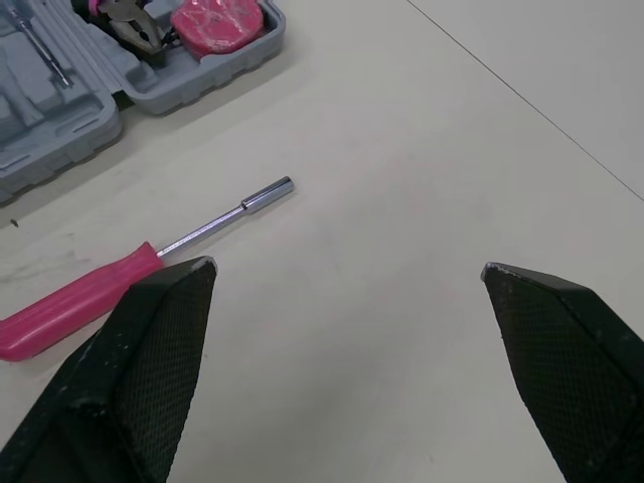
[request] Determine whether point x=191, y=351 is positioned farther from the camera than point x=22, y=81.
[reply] no
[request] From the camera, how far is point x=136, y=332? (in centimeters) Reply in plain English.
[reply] Along the camera's viewing axis, point x=136, y=332 is 6.2 centimetres out.
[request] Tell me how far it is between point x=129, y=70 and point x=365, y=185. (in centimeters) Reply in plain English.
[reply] A straight line from point x=129, y=70 to point x=365, y=185 would be 16.7 centimetres long.
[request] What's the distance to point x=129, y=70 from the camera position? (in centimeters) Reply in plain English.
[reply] Seen from the camera, point x=129, y=70 lies at a depth of 24.5 centimetres.
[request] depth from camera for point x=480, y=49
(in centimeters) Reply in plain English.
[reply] The camera sees point x=480, y=49 at a depth of 29.9 centimetres.
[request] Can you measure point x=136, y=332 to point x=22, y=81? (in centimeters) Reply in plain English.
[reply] Between point x=136, y=332 and point x=22, y=81, the distance is 26.1 centimetres.
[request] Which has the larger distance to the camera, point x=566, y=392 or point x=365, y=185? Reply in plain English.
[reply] Between point x=566, y=392 and point x=365, y=185, the greater distance from the camera belongs to point x=365, y=185.
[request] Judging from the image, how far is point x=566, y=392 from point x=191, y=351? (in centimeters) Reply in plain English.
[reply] Point x=566, y=392 and point x=191, y=351 sit about 7.2 centimetres from each other.
